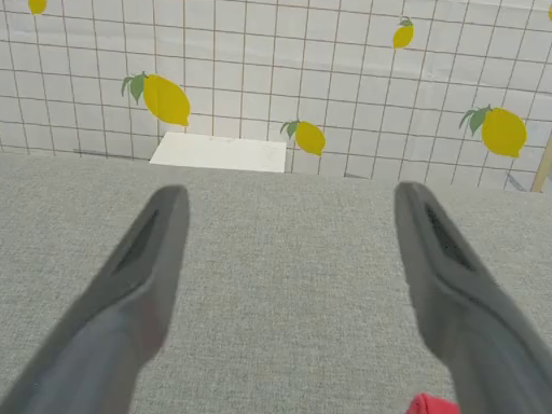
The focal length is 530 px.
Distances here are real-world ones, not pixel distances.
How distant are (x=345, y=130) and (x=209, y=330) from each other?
0.70 m

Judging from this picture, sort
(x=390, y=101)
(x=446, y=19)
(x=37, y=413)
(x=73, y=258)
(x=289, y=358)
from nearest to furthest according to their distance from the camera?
1. (x=37, y=413)
2. (x=289, y=358)
3. (x=73, y=258)
4. (x=446, y=19)
5. (x=390, y=101)

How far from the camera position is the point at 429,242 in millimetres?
90

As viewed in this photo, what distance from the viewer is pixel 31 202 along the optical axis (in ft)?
1.19

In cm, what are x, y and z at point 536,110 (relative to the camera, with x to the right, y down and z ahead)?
(44.2, -16.6, 88.0)

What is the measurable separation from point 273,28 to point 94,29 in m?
0.30

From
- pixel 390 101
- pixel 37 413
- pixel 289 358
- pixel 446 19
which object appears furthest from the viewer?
pixel 390 101

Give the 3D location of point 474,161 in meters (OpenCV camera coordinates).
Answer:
(0.357, -0.085, 0.941)

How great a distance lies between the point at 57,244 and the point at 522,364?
300mm

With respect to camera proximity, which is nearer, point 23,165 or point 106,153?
point 23,165

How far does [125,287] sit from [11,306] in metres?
0.23

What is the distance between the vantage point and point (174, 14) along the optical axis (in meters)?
0.82

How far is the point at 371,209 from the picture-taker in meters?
0.39

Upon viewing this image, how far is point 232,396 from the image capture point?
0.776 ft

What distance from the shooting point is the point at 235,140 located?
3.089 feet

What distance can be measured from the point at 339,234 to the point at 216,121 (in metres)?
0.62

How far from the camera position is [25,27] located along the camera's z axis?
33.16 inches

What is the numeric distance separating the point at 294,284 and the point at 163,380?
9.2 centimetres

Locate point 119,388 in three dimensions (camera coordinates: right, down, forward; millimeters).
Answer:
(-22, 25, 76)

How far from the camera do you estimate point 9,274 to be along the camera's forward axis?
11.60 inches

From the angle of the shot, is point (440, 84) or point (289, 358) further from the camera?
point (440, 84)

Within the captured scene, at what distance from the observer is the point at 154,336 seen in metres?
0.09

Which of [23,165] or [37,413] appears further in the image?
[23,165]
